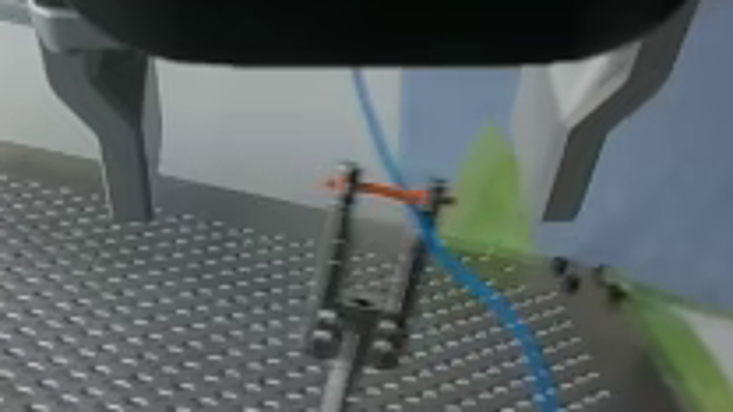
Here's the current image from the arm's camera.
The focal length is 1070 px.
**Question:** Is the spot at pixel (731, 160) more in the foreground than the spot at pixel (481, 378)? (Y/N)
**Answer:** N

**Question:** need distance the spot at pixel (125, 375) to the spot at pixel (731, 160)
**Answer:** 26.5 inches

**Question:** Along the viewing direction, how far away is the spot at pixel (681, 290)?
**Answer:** 34.9 inches

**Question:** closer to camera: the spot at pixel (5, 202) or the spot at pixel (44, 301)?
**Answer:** The spot at pixel (44, 301)

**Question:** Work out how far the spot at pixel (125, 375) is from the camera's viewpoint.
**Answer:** 19.7 inches

